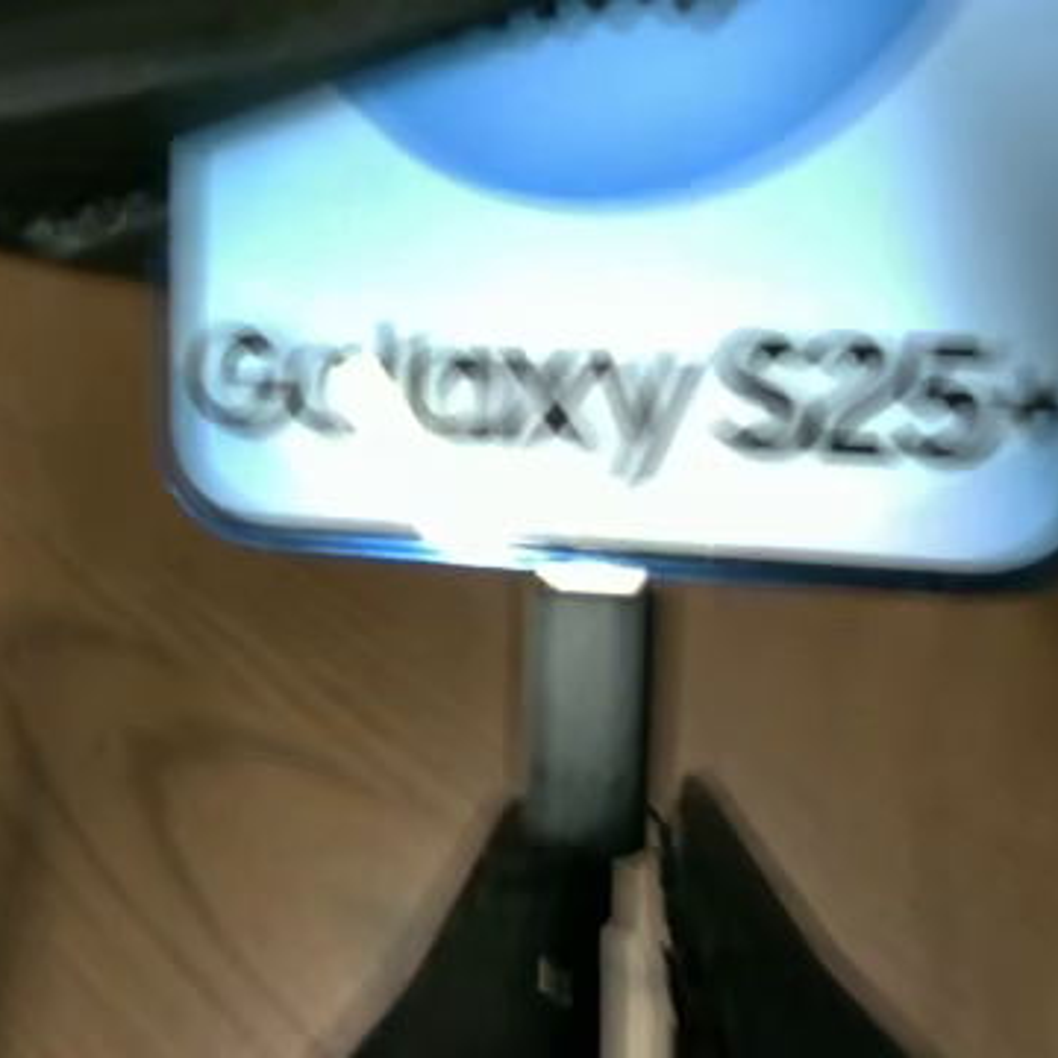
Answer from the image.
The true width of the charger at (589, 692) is 11 millimetres.
